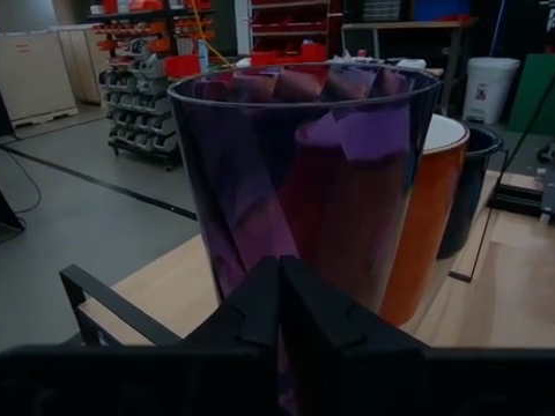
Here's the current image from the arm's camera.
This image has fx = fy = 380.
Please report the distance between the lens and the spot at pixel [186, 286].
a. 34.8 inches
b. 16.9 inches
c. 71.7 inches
b
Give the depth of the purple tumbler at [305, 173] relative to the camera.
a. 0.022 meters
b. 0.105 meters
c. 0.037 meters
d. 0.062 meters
b
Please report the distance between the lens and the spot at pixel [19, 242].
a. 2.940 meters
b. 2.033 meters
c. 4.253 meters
b
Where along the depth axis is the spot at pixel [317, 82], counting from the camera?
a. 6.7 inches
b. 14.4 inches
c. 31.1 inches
a
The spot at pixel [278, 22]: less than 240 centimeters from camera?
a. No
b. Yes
a
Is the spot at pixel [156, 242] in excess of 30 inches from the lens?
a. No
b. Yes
b
